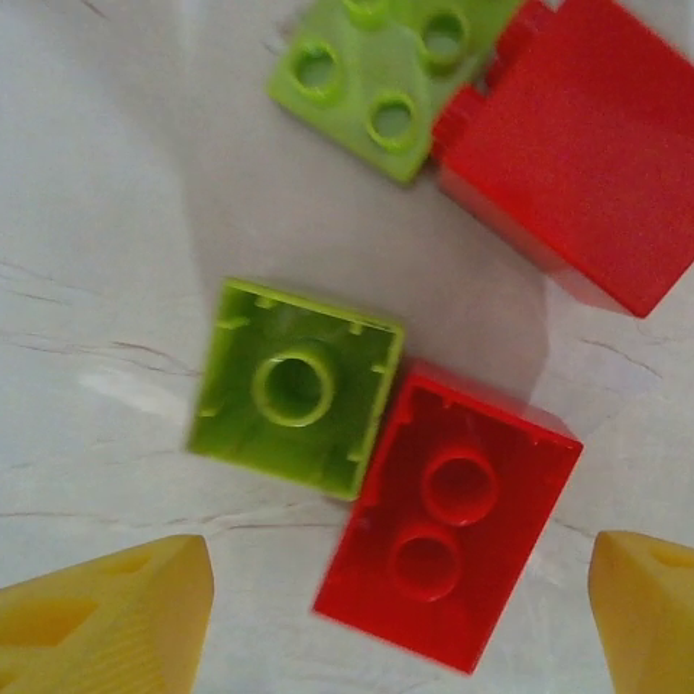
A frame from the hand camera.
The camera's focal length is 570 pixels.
If the upturned green lego located at (x=297, y=388) slid into the upturned red lego located at (x=447, y=522), which way would the upturned red lego located at (x=447, y=522) get knocked from the camera's view, left or right?
Answer:
right
Suppose someone mistakenly exchanged the positions of the upturned green lego located at (x=297, y=388) and the upturned red lego located at (x=447, y=522). Would the upturned red lego located at (x=447, y=522) end up on the left or right of the upturned green lego located at (x=297, y=388) from this camera's view?
Answer:
left
